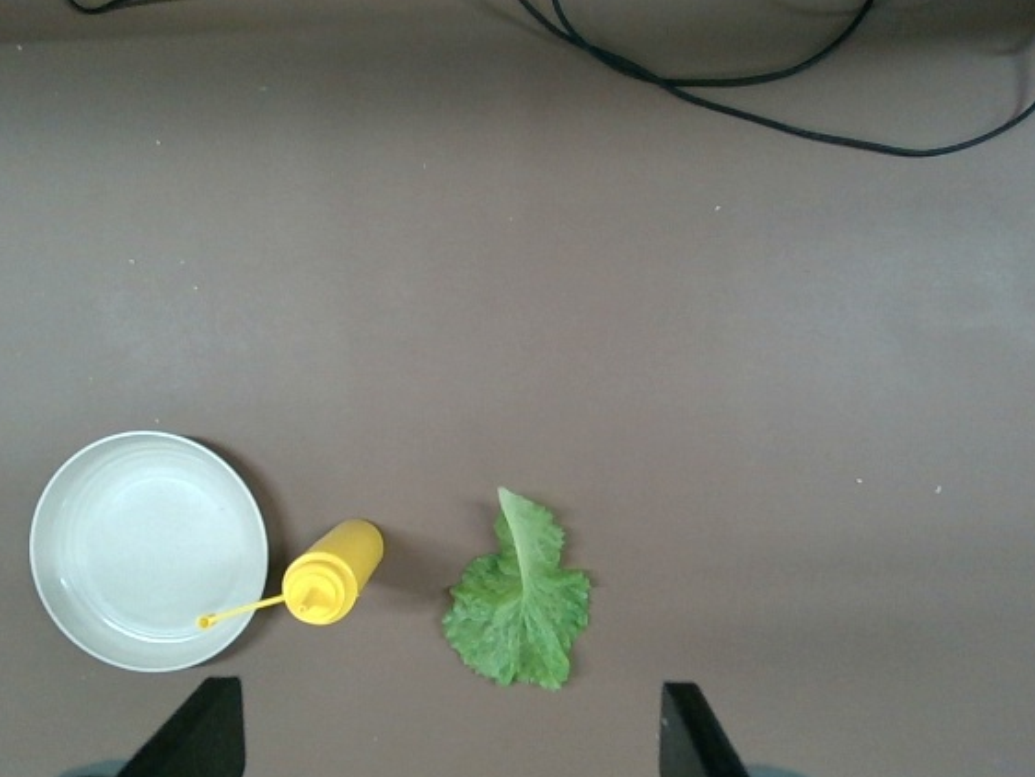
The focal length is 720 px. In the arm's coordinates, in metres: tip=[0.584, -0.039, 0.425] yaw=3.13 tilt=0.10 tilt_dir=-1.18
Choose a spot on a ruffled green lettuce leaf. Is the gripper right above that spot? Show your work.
Ruffled green lettuce leaf: at (520, 604)
Spot straight below the gripper: (508, 506)
Offset right in the image ≈ 0.008 m
Offset up in the image ≈ -0.082 m
Image right, in the arm's axes = (cos(yaw), sin(yaw)) = (cos(3.13), sin(3.13)) = (-1.000, 0.012)
Image up, in the arm's axes = (-sin(yaw), cos(yaw)) = (-0.012, -1.000)
Move = offset right · image right + offset up · image up = 0.008 · (-1.000, 0.012) + (-0.082) · (-0.012, -1.000) = (-0.007, 0.082) m
Target = tip + move = (0.584, -0.039) + (-0.007, 0.082) = (0.577, 0.043) m
Distance to move = √((-0.007)² + 0.082²) = 0.082 m
Lined up (within 0.02 m)? 0.082 ≥ 0.02, so no
